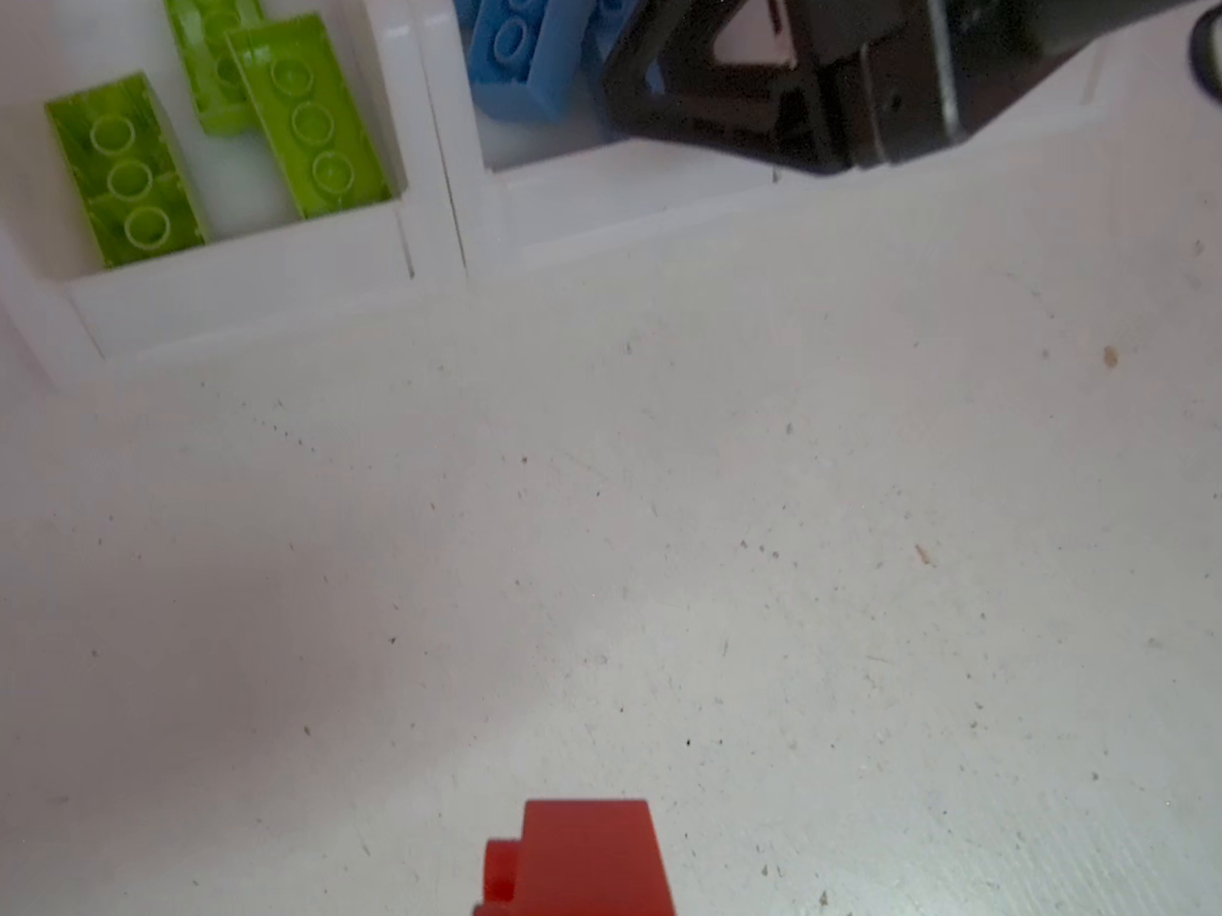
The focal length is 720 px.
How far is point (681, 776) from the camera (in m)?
0.231
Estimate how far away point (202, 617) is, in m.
0.226
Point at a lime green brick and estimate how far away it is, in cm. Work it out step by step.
Location: (114, 136)
Edge pixels: (77, 191), (177, 154)
Size in pixels = sqrt((177 - 77)**2 + (191 - 154)**2) = 107 px
True size ~ 3.2 cm
Depth = focal length * true size / size in pixels = 720 * 3.2 / 107 = 21.5 cm
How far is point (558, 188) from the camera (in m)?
0.216
